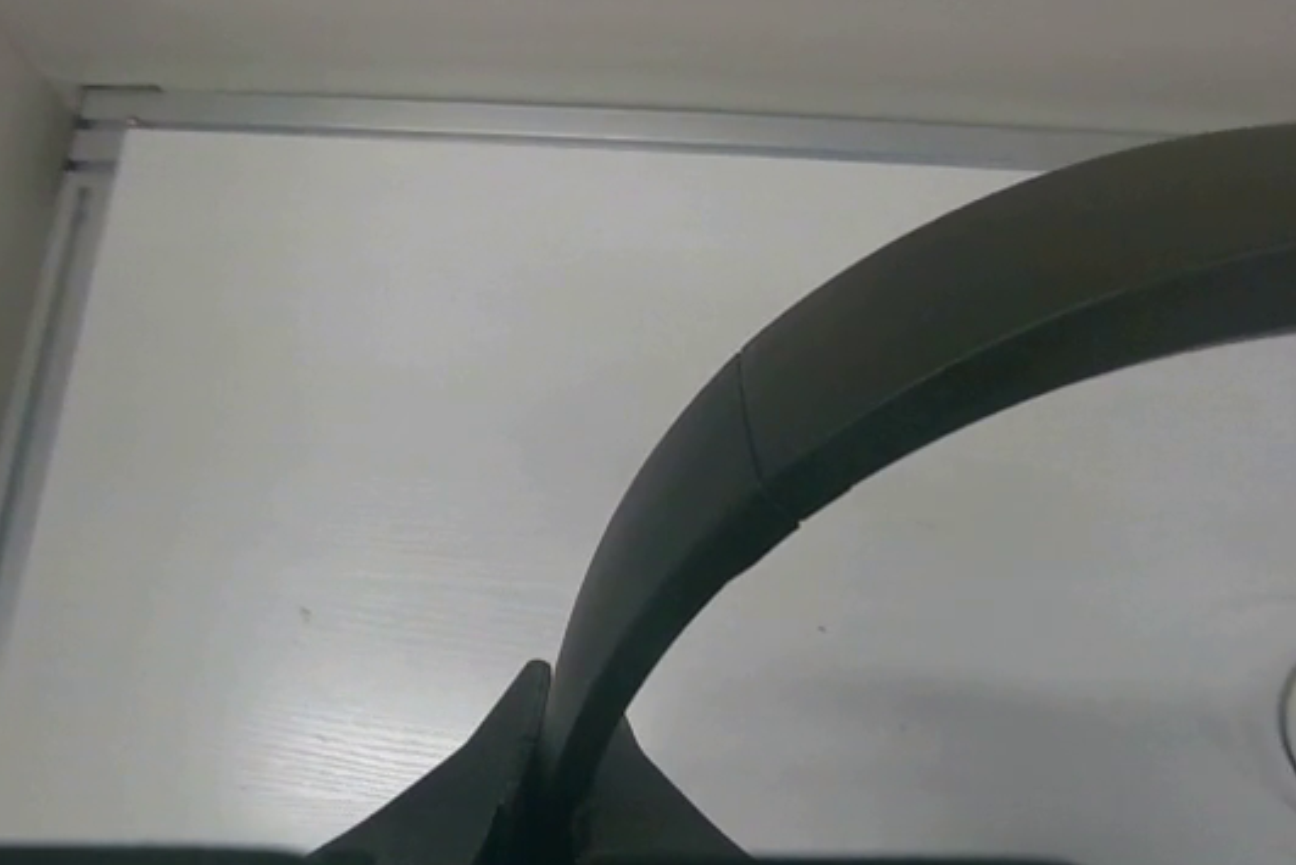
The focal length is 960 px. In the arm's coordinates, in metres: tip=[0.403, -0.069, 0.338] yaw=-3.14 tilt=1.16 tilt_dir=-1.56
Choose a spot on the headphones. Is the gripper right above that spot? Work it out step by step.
Headphones: at (1131, 257)
Going straight down, the gripper lands at: (601, 788)
Error right in the image ~ 0.043 m
Error up in the image ~ 0.013 m
Image right, in the arm's axes = (cos(yaw), sin(yaw)) = (cos(-3.14), sin(-3.14)) = (-1.000, -0.002)
Image up, in the arm's axes = (-sin(yaw), cos(yaw)) = (0.002, -1.000)
Move = error right * image right + error up * image up = 0.043 * (-1.000, -0.002) + 0.013 * (0.002, -1.000) = (-0.043, -0.013) m
Goal = tip + move = (0.403, -0.069) + (-0.043, -0.013) = (0.360, -0.082) m
Distance to move = sqrt((-0.043)**2 + (-0.013)**2) = 0.045 m
Lined up (within 0.02 m)? 0.045 >= 0.02, so no
